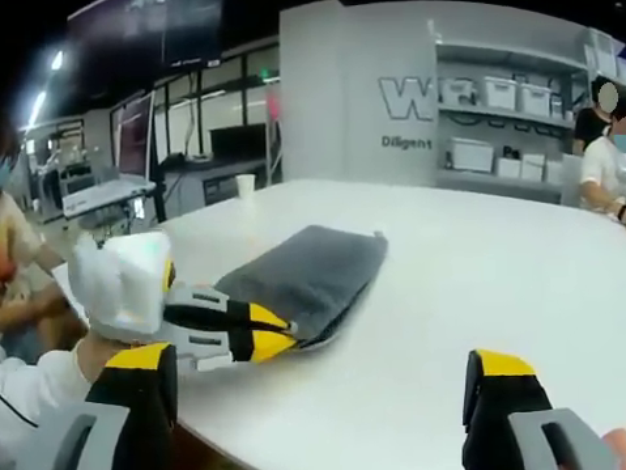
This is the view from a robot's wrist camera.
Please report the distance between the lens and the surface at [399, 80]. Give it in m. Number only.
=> 2.419
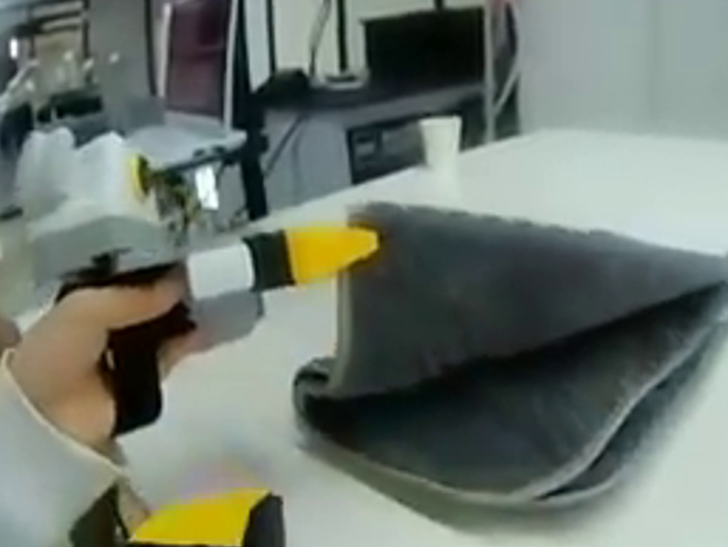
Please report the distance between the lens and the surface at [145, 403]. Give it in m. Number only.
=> 0.286
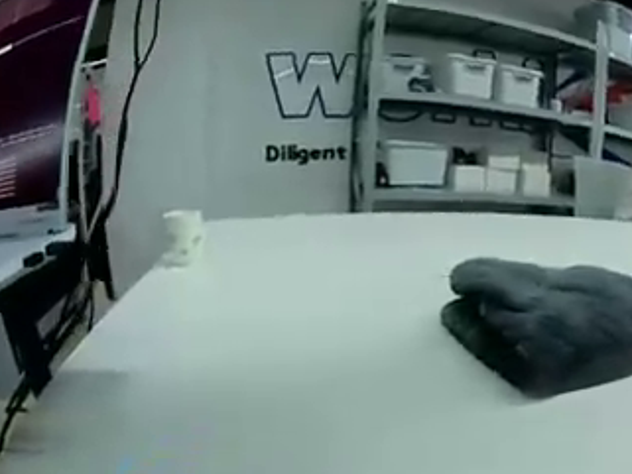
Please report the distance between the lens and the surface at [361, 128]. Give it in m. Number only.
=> 2.659
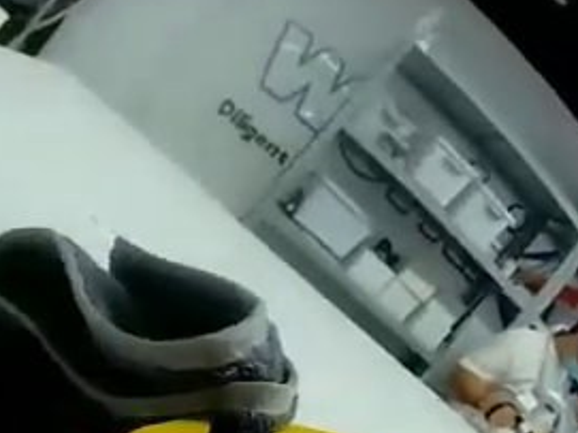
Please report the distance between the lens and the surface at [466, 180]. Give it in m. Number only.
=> 2.109
